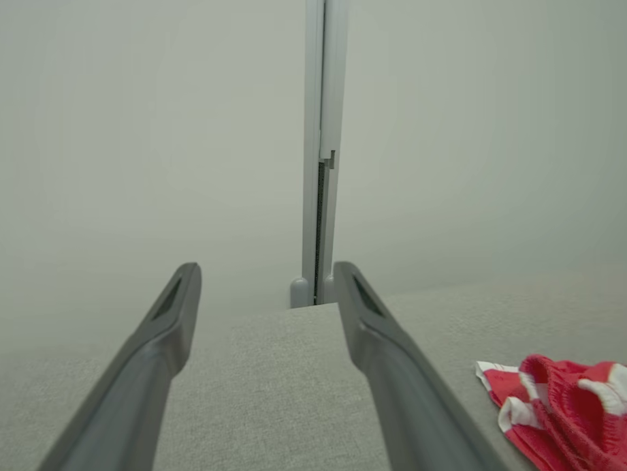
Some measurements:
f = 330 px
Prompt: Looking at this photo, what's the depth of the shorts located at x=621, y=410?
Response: 7.9 in

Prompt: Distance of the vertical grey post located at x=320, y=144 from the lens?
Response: 25.3 in

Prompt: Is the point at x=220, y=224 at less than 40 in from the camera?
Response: yes

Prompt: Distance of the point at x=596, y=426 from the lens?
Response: 8.0 in

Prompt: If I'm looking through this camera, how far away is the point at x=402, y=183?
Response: 28.0 in

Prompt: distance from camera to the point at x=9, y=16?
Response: 16.6 in

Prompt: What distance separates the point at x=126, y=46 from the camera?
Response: 19.1 in

